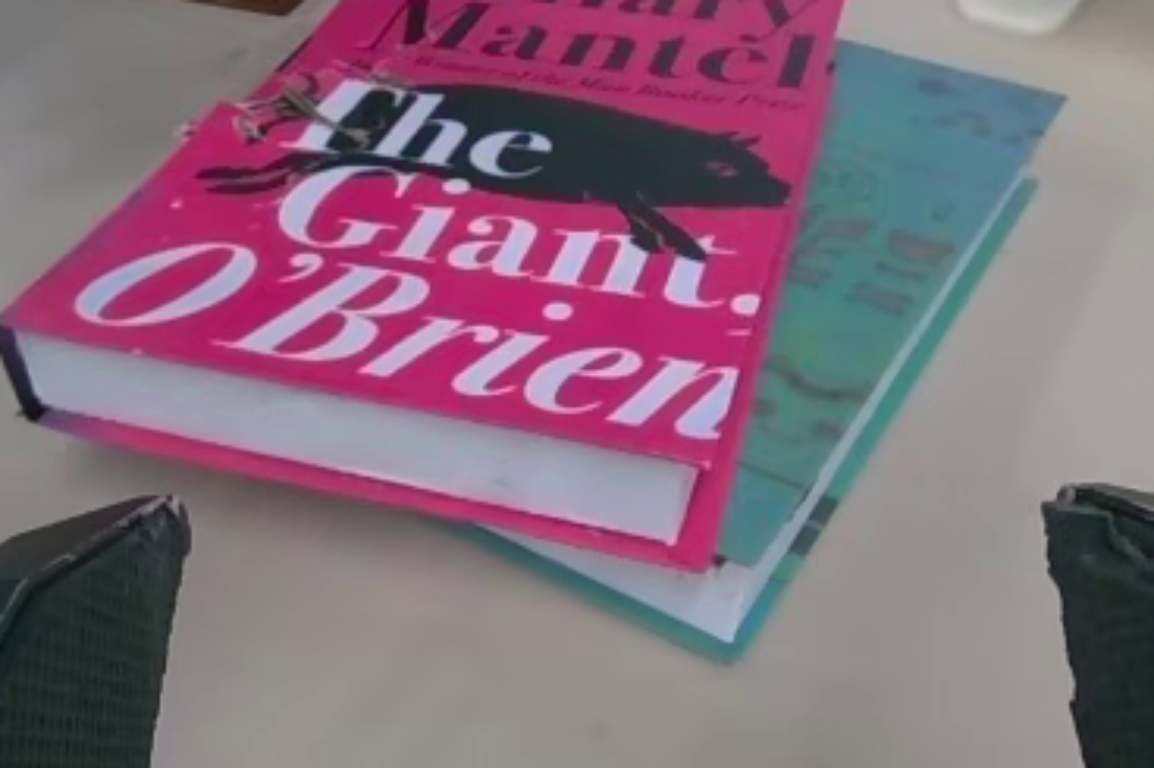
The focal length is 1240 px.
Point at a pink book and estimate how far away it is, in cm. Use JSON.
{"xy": [459, 277], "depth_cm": 27.9}
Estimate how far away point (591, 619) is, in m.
0.273
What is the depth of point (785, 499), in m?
0.258
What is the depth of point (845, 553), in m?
0.287
